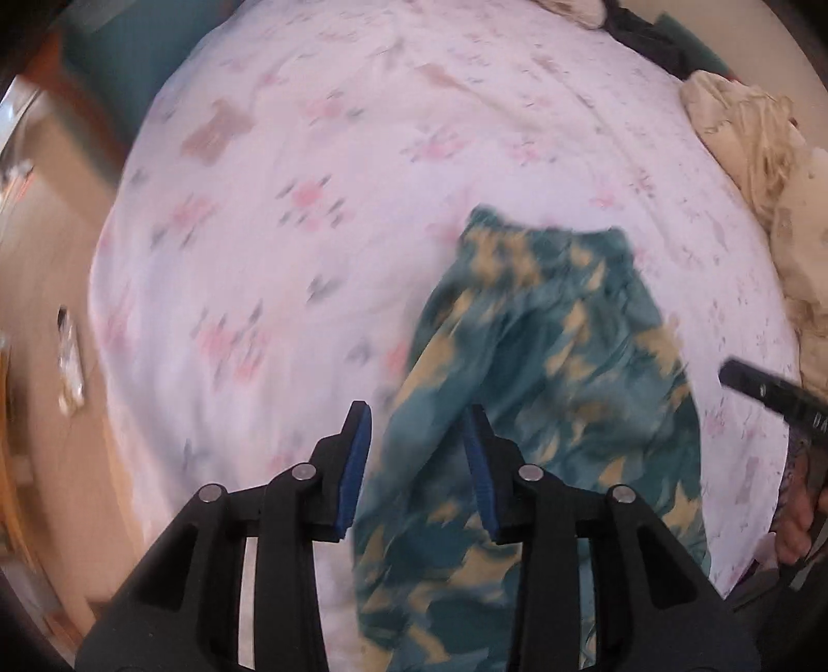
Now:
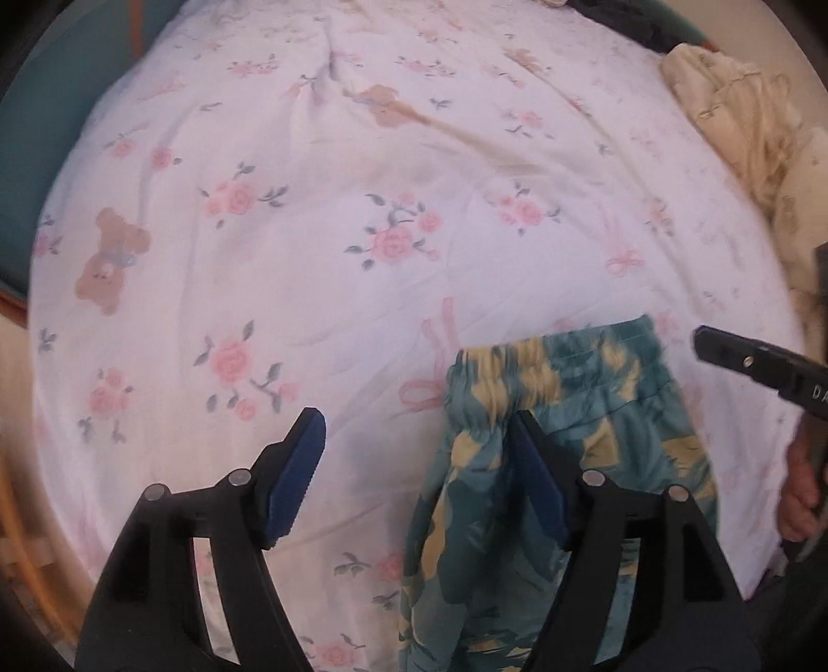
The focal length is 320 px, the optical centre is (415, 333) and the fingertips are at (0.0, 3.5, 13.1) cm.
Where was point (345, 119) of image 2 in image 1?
[407, 79]
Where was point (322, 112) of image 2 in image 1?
[391, 73]
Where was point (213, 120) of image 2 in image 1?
[310, 64]
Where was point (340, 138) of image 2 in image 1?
[402, 89]
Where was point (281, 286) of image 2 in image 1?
[352, 160]
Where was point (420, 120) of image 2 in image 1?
[459, 88]
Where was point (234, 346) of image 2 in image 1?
[312, 186]
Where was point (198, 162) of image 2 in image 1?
[299, 86]
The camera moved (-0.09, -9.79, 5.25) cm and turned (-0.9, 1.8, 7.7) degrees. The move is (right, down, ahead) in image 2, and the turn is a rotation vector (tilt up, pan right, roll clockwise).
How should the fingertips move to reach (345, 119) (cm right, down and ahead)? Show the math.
In image 1: (407, 79)
Lens distortion: too large to triangulate
Depth by eye ≈ 17.5 cm
Right of the camera ≈ -4.7 cm
Down from the camera ≈ -14.3 cm
Offset = (right, down, depth) − fingertips = (-4.7, -14.3, 17.5) − (0.0, 3.5, 13.1) = (-4.7, -17.8, 4.4) cm
Between the fingers? no
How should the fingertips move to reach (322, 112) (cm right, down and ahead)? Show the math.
In image 1: (391, 73)
Lens distortion: too large to triangulate
Depth by eye ≈ 17.2 cm
Right of the camera ≈ -6.3 cm
Down from the camera ≈ -14.9 cm
Offset = (right, down, depth) − fingertips = (-6.3, -14.9, 17.2) − (0.0, 3.5, 13.1) = (-6.3, -18.4, 4.1) cm
Between the fingers? no
